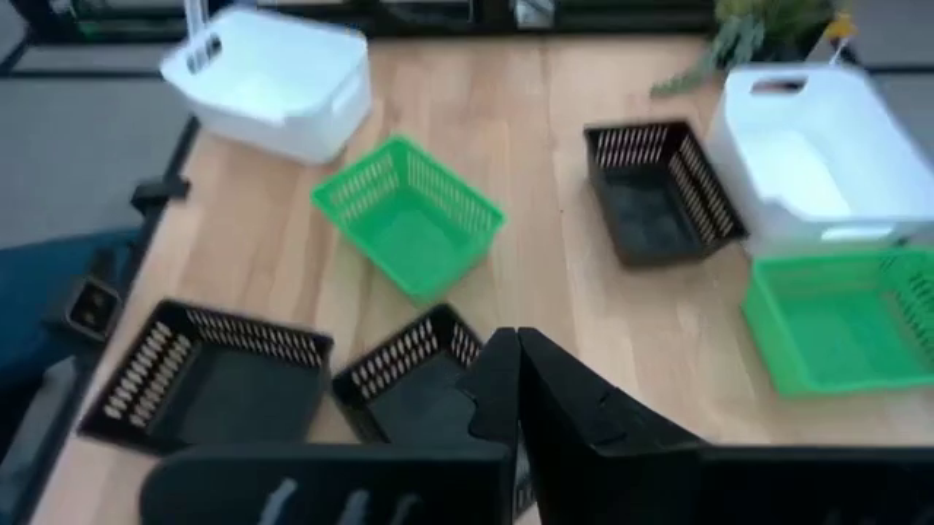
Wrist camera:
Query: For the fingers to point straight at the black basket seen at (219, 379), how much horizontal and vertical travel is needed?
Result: left by 21.5 centimeters, down by 16.8 centimeters
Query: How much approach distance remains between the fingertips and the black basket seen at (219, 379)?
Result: 23.4 centimeters
